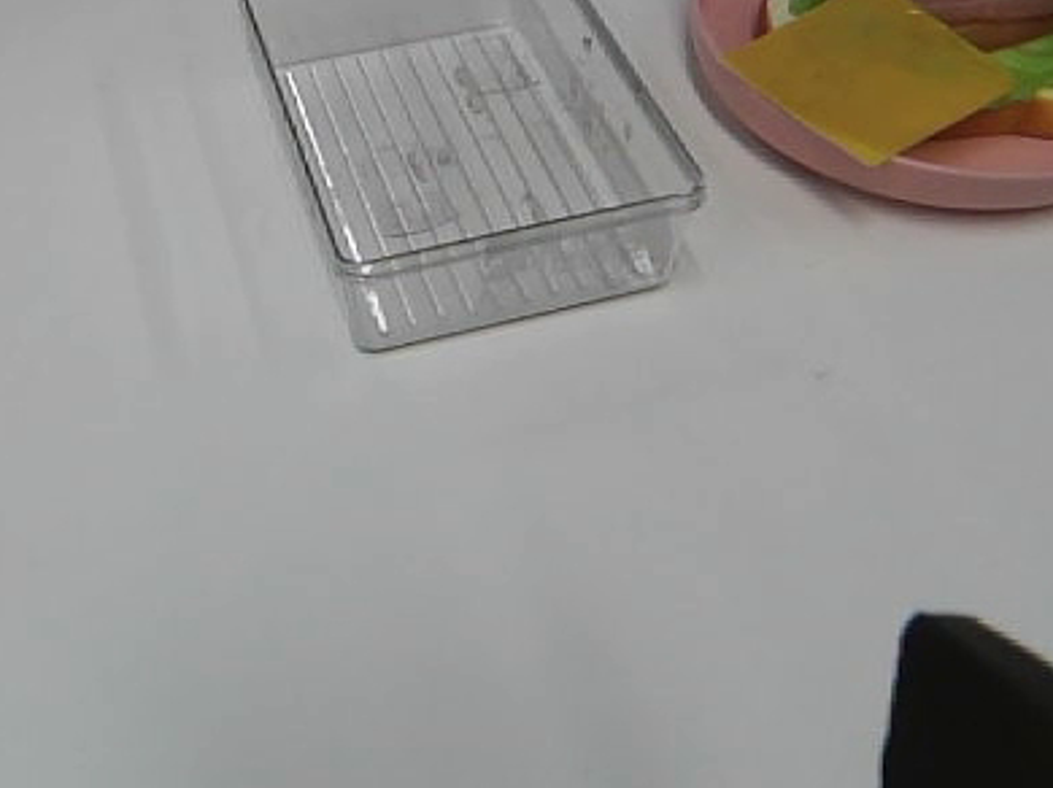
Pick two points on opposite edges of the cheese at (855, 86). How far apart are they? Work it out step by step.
Physical span ≈ 6.4 cm
Opposite edges: (822, 133), (914, 6)
Apparent span = sqrt((914 - 822)^2 + (133 - 6)^2) = 157 px
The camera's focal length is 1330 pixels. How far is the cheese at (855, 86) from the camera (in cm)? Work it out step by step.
Depth = focal length * physical span / apparent span = 1330 * 6.4 / 157 = 54.2 cm
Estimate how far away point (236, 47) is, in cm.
59.5
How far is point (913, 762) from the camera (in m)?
0.116
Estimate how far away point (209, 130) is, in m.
0.557
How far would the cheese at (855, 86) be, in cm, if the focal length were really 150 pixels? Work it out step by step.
Depth = focal length * physical span / apparent span = 150 * 6.4 / 157 = 6.1 cm
